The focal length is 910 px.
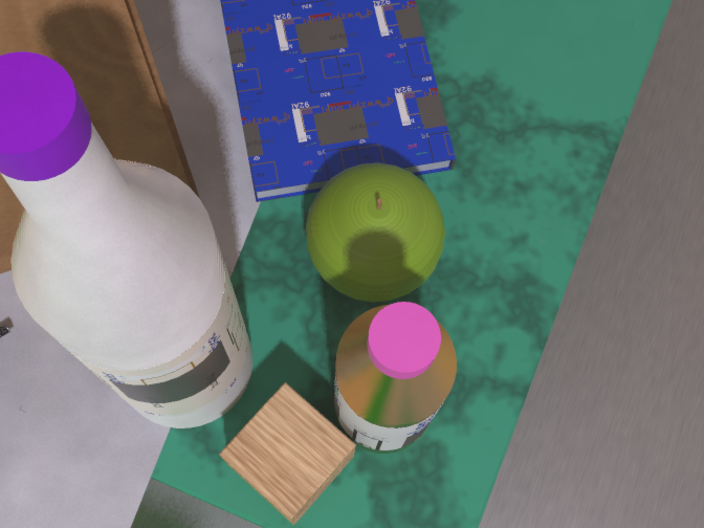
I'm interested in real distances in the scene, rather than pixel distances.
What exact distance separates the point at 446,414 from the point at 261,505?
0.378 ft

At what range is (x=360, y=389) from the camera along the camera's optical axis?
403mm

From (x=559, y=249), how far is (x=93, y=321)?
31.8 cm

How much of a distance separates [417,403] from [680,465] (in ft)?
3.115

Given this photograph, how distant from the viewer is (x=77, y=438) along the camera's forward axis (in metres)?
0.510

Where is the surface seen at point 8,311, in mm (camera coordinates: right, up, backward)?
(-197, -27, -532)

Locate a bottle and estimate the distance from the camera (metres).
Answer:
(109, 248), 0.301 metres

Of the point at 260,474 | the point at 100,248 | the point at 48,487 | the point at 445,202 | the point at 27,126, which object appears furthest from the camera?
the point at 445,202

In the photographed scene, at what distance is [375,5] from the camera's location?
58.9 centimetres

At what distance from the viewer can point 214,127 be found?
0.574 metres

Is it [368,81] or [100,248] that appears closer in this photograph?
[100,248]

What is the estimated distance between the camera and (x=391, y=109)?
0.564 metres

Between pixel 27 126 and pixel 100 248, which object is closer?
pixel 27 126

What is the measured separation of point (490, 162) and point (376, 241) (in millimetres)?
131

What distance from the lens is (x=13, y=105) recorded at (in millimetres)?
240

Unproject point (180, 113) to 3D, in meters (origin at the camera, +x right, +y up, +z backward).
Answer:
(-0.107, 0.094, -0.577)

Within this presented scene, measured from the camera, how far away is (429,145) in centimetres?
55.7

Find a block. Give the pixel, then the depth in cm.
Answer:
(289,453), 46.2 cm

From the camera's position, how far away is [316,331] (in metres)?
0.533
